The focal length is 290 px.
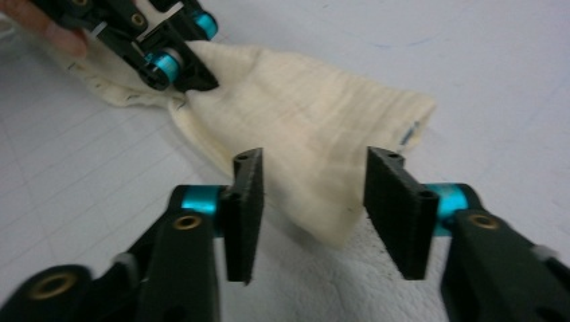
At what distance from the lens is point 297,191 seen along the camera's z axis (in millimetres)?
102

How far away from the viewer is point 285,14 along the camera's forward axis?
0.211 meters

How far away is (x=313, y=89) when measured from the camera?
136 millimetres

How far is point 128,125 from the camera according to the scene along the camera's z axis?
16.7 cm

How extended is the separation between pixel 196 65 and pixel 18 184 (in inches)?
4.43

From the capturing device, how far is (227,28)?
207 mm

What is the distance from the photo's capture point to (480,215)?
6.7 cm

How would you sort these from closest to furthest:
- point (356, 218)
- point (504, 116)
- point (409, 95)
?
point (356, 218) < point (409, 95) < point (504, 116)

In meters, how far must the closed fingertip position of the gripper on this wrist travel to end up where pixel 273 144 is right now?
0.018

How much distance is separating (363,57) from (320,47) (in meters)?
0.028

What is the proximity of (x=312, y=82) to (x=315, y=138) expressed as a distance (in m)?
0.037

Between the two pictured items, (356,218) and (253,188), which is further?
(356,218)

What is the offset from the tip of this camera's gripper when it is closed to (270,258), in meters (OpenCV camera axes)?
(-0.014, 0.034, 0.008)

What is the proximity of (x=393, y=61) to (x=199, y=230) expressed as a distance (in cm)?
15.9

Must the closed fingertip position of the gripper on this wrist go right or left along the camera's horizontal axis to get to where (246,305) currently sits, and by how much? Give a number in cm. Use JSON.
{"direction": "left", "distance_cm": 2.3}

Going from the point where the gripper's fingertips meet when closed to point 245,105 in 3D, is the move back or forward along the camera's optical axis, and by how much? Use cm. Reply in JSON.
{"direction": "forward", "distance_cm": 1.9}

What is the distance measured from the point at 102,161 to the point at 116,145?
0.011 meters

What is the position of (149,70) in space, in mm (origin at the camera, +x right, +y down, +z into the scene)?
(-65, -44, 141)

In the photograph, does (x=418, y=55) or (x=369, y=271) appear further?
(x=418, y=55)

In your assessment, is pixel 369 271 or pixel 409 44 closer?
pixel 369 271

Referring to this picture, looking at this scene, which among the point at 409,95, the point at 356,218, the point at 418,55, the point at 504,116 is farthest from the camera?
the point at 418,55

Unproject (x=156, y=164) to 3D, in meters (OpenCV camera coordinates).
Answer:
(-0.066, 0.002, 0.151)

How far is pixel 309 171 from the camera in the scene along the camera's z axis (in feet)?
0.348

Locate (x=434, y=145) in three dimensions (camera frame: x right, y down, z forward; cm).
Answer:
(7.3, -0.7, 14.2)

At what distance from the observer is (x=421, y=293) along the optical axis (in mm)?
109

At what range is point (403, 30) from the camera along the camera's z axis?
0.190 metres

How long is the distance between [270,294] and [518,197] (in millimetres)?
112
